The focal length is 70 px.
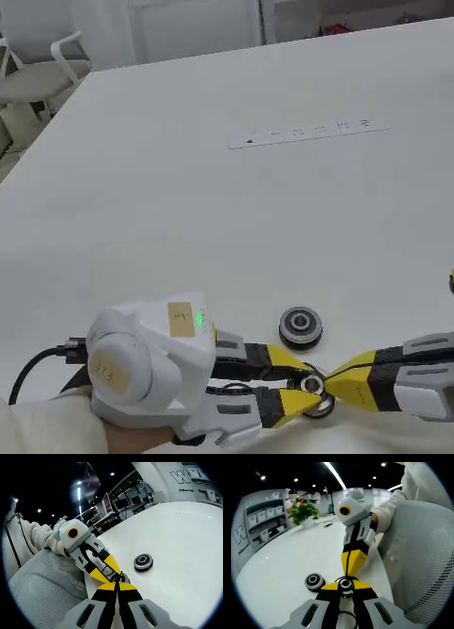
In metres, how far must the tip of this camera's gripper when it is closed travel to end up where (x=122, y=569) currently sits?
0.058

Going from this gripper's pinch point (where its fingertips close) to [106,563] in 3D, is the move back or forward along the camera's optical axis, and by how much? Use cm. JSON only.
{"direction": "forward", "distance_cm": 2.2}

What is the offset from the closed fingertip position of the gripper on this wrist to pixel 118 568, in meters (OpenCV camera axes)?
(0.004, -0.020, 0.016)

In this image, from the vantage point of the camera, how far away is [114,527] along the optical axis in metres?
0.629

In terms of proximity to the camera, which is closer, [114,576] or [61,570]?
[114,576]

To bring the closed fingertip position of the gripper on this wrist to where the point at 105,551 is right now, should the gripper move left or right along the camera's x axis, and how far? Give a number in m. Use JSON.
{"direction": "left", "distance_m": 0.025}

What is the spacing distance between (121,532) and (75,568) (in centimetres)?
31.8

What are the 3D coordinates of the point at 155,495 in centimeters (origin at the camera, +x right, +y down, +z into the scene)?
(123.4, -154.5, 153.7)

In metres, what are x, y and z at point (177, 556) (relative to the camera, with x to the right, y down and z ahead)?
(0.142, 0.020, 0.120)

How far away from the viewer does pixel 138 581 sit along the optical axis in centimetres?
13.2

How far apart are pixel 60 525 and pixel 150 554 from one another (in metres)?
0.246

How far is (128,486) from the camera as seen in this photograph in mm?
2805

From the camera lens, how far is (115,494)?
3.734 metres

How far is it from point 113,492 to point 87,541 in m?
4.935

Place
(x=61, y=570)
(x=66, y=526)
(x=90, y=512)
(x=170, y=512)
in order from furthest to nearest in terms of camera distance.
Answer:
(x=90, y=512), (x=170, y=512), (x=61, y=570), (x=66, y=526)

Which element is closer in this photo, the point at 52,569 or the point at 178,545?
the point at 178,545

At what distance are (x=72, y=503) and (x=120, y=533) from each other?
4278 millimetres

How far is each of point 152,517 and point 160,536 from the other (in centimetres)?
27.3

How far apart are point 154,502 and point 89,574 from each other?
98.82 inches

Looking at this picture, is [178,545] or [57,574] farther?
[57,574]

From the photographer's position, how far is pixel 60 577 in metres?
0.170

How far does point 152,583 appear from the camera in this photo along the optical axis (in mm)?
112

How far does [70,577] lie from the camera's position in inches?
7.96

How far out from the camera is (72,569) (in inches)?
9.74

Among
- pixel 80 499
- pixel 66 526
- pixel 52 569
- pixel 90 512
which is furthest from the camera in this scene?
pixel 90 512

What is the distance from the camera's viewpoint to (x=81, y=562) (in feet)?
0.520

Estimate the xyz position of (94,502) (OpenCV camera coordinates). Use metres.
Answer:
(-1.339, -3.074, 4.176)
